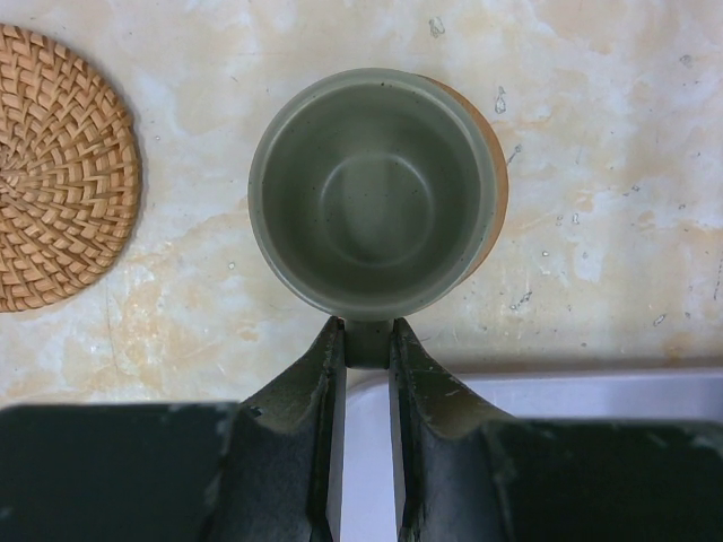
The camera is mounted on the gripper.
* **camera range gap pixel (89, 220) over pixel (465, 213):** 4.9 cm
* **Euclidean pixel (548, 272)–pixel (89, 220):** 18.4 cm
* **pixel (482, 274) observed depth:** 18.3 cm
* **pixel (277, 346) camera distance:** 18.1 cm
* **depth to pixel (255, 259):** 17.7 cm
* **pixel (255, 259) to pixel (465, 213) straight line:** 9.3 cm
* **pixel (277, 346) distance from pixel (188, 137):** 9.0 cm
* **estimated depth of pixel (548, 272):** 18.4 cm
